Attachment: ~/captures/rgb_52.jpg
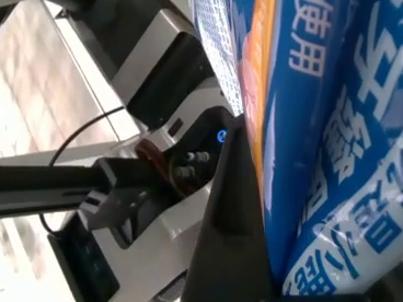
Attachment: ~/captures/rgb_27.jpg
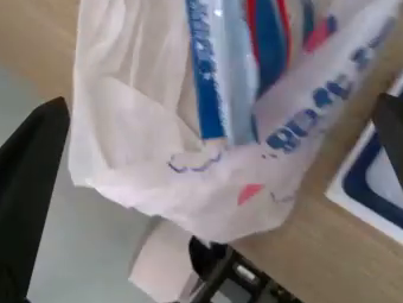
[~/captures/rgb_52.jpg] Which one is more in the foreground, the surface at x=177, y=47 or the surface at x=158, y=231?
the surface at x=158, y=231
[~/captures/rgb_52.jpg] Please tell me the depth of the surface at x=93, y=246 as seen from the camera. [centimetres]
53.1 cm
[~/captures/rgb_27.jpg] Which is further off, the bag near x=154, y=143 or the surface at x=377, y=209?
the bag near x=154, y=143
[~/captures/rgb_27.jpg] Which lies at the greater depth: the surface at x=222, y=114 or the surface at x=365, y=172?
the surface at x=365, y=172
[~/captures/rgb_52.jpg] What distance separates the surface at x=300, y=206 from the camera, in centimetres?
6.6 cm
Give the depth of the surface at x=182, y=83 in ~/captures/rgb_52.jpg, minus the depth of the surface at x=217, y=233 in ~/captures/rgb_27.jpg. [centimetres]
26.5 cm
